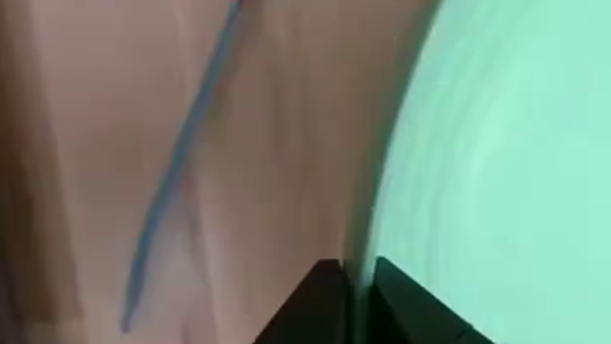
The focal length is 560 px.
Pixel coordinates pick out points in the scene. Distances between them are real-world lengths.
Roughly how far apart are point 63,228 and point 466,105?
5.45 inches

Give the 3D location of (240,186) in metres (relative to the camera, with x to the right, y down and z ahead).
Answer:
(-0.023, 0.005, 0.198)

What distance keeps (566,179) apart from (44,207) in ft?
0.538

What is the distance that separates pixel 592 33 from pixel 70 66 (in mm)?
156

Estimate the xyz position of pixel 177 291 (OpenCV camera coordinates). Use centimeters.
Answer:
(-4.6, 4.3, 20.0)

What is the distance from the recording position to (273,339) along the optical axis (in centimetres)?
7.0

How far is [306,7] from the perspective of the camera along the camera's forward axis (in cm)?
19.3

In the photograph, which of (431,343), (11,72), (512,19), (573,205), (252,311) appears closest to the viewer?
(431,343)

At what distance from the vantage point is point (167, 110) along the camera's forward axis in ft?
0.627

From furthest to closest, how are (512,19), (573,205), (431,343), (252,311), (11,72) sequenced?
(252,311) > (11,72) > (573,205) > (512,19) > (431,343)

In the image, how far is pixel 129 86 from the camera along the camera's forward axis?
188 mm

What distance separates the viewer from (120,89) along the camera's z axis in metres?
0.188

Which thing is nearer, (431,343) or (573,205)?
(431,343)

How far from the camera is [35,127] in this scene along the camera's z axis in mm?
185

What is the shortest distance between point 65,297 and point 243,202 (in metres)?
0.071

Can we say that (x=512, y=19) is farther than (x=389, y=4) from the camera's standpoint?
No

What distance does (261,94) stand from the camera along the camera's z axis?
195 mm

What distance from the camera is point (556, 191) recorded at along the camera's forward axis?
15.3 centimetres

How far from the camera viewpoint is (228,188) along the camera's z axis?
0.198 meters

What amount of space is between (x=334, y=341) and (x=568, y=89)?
0.358 feet

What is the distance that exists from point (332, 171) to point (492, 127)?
0.071 m

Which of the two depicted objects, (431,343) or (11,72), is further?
(11,72)

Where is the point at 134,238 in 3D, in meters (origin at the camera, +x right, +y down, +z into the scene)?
(-0.060, 0.023, 0.195)
